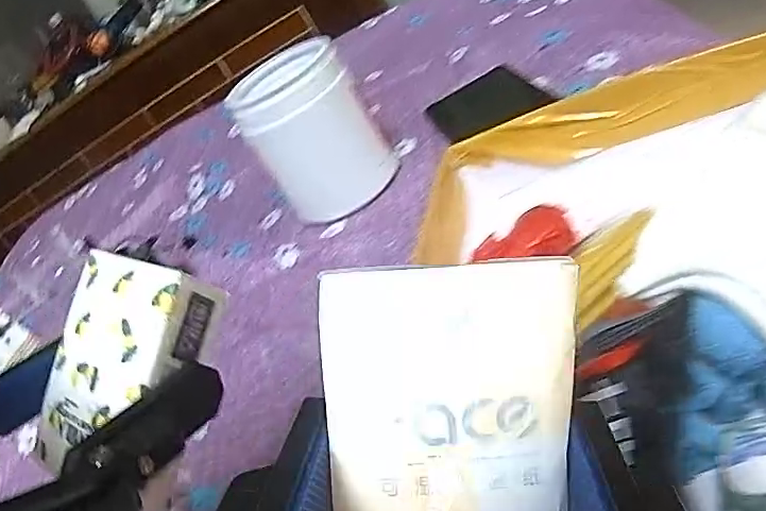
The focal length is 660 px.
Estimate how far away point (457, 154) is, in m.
0.369
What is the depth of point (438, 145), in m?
0.476
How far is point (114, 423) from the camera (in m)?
0.144
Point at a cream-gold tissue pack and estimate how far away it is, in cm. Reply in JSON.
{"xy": [448, 368], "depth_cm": 11.4}
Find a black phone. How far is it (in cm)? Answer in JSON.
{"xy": [501, 94], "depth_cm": 48.3}
